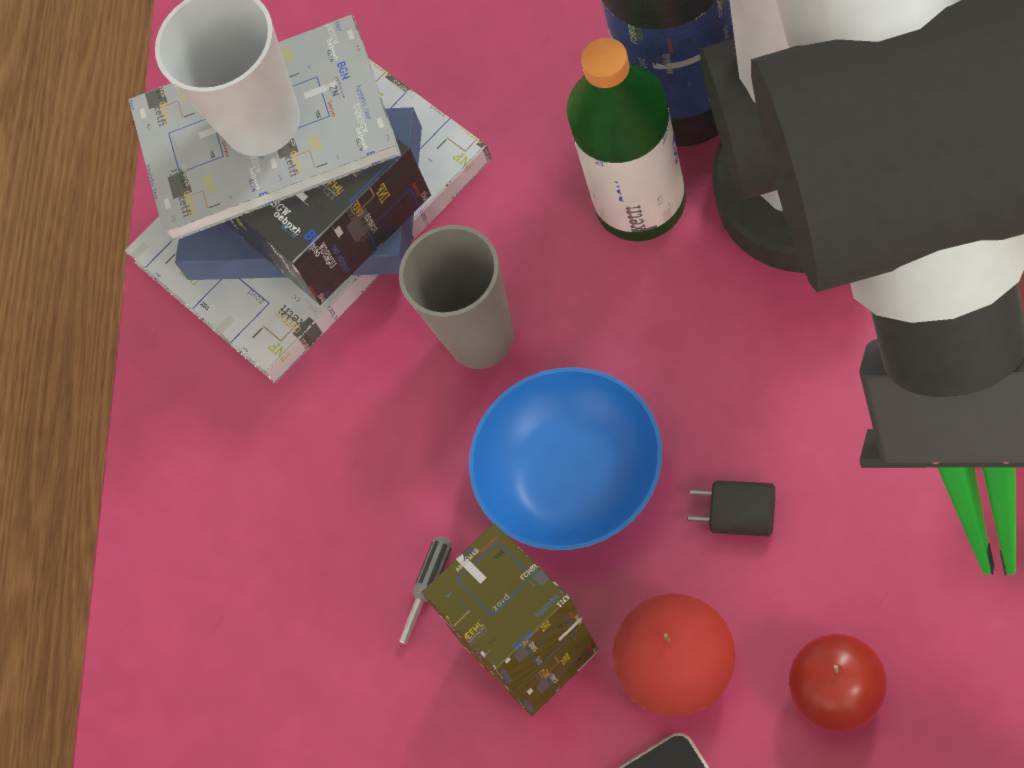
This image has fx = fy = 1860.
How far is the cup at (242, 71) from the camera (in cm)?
125.7
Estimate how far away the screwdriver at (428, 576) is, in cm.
127.3
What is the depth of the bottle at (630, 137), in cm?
124.6
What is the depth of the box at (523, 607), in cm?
114.3
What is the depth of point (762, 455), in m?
1.286
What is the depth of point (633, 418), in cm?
129.3
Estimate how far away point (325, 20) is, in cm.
150.3
